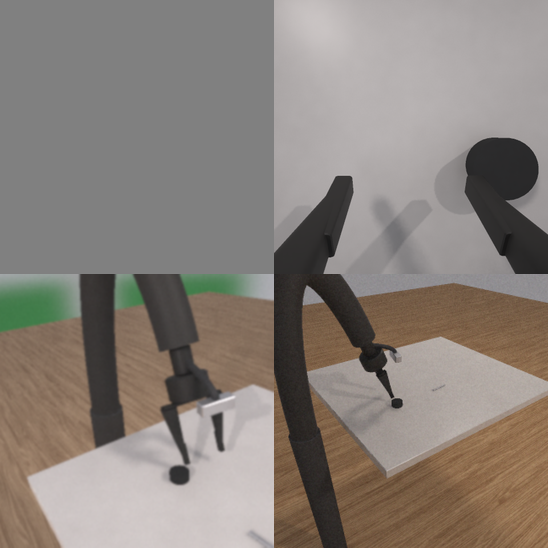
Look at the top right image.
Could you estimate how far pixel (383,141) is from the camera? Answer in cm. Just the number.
14.6
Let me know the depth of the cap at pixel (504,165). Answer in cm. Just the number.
12.9
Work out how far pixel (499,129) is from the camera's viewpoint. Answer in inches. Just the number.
5.8
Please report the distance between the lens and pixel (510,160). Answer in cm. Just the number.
12.9
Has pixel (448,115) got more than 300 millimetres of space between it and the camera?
no
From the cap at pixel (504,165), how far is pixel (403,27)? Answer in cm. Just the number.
12.0
